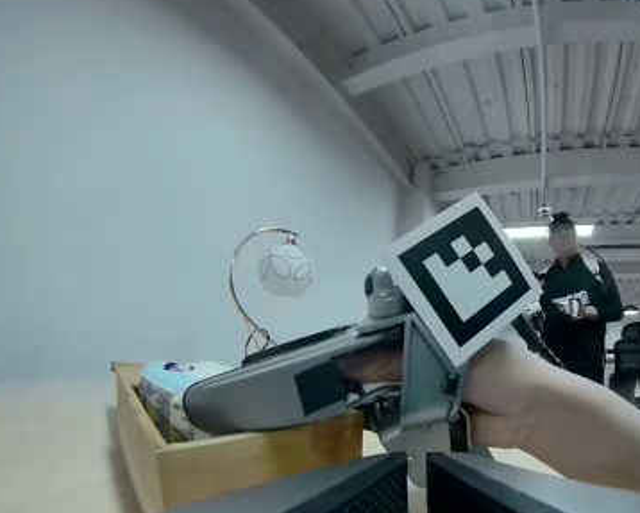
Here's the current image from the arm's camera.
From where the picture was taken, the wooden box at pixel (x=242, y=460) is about 10.8 cm away.
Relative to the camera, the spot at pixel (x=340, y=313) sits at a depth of 195.5 cm.
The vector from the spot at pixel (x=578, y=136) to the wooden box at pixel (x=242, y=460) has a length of 347.4 cm.
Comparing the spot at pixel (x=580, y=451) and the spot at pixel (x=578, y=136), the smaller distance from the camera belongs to the spot at pixel (x=580, y=451).
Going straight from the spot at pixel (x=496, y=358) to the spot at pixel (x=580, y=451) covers 7.9 cm.
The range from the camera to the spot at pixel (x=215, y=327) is 126.1 cm.
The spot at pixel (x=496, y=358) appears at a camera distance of 11.4 cm.
